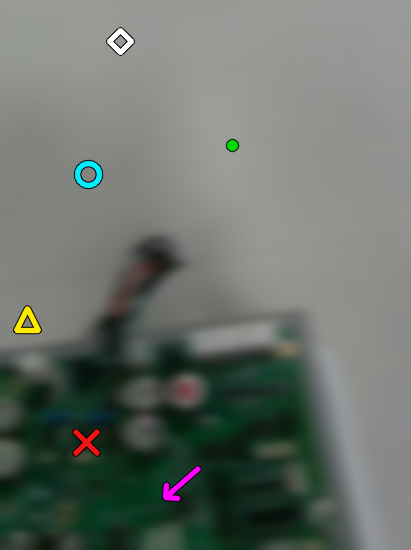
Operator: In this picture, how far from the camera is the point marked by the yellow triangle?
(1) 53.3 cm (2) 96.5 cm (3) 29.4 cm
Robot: (1)
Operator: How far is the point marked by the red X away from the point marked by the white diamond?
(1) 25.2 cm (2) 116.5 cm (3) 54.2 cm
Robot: (3)
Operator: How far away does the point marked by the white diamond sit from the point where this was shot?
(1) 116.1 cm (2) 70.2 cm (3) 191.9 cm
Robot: (2)
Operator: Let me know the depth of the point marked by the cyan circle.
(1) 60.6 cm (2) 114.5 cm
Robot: (1)
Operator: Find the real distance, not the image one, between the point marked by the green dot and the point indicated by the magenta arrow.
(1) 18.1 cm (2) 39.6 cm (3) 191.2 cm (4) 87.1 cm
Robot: (2)
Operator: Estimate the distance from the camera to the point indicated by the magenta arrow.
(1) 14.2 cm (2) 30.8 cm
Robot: (2)
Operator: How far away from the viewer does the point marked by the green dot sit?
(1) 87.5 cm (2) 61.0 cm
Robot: (2)
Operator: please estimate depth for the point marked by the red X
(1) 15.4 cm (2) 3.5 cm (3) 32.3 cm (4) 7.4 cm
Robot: (3)
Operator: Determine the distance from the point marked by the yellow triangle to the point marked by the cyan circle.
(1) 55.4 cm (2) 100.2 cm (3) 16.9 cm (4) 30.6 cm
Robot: (3)
